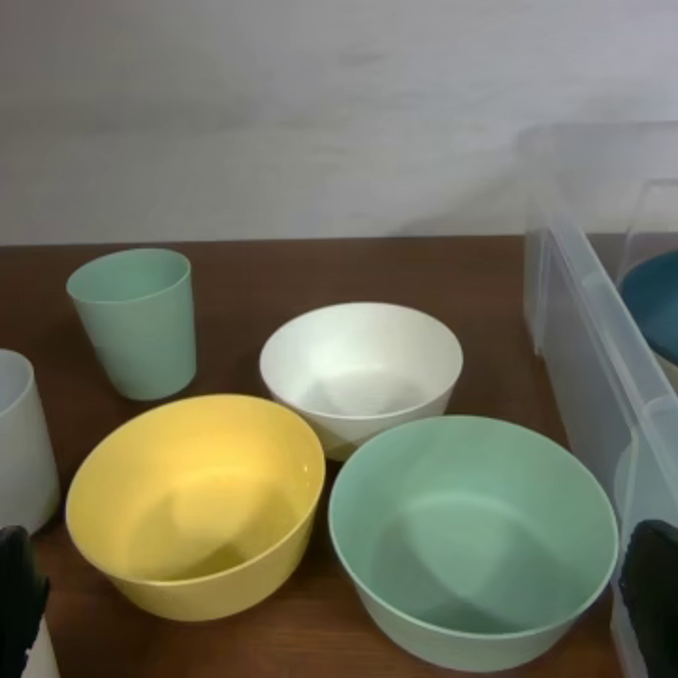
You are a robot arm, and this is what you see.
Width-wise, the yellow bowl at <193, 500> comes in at 10.5 cm.
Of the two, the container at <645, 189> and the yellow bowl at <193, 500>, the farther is the container.
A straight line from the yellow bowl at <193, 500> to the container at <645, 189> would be 36.8 cm long.
